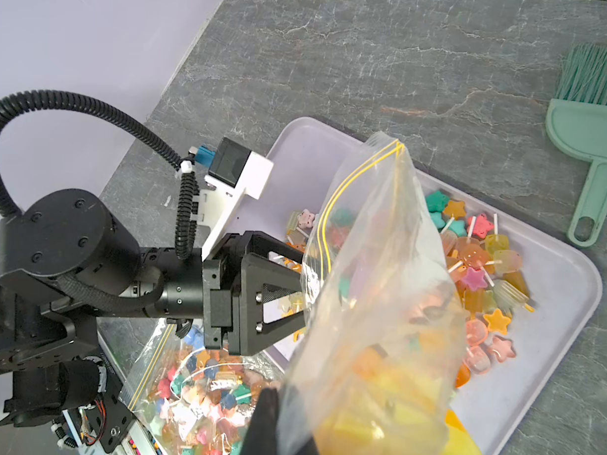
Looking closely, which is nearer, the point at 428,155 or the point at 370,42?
the point at 428,155

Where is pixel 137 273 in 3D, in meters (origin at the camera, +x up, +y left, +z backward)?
(-0.029, 0.113, -0.217)

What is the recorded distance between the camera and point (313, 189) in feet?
1.461

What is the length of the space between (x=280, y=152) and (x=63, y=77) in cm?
39.6

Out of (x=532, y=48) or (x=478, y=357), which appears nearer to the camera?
(x=478, y=357)

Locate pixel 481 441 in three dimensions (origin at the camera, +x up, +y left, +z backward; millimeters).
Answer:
(-182, -160, -324)

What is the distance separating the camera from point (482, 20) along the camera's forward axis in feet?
1.394

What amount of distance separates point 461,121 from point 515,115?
52mm

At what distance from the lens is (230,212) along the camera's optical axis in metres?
0.230

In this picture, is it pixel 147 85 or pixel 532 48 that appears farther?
pixel 147 85

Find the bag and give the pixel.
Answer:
(377, 292)

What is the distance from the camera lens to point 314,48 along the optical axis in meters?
0.504

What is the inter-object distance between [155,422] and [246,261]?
35.7 centimetres

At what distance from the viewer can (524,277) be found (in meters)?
0.344

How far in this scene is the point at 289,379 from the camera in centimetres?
9.9

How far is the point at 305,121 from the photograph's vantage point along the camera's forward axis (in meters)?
0.471

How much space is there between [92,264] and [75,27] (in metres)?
0.519

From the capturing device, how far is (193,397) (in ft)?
1.412
